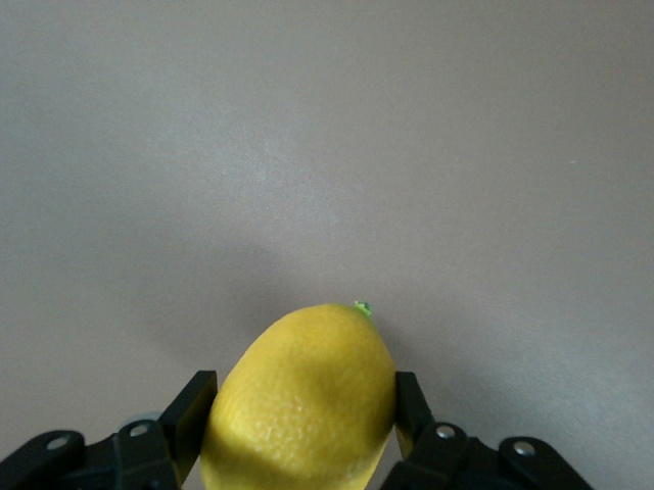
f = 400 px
In camera coordinates, the point at (532, 100) has a depth of 239 millimeters.
The distance between the lens and the lemon near (301, 398) is 117 millimeters.
The estimated depth of the point at (22, 157) from the camera is 243 millimeters.
The point at (408, 333) lies at roughly 236 millimeters from the camera.
The distance from the camera to the point at (129, 35) is 245 millimeters.
Measured from the camera, the point at (576, 203) is 237 millimeters away.
The direct distance between the point at (213, 284) and the point at (22, 157) works out to 143 millimeters.
